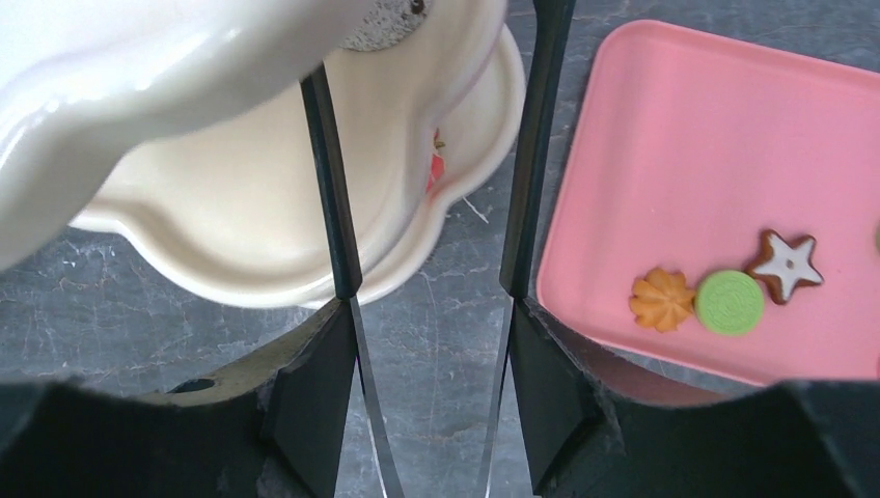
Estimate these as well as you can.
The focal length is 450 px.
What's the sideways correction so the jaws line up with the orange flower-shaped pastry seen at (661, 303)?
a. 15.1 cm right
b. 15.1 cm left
a
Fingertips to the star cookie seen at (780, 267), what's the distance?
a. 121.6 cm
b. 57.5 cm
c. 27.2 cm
c
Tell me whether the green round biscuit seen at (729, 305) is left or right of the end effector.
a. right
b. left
a
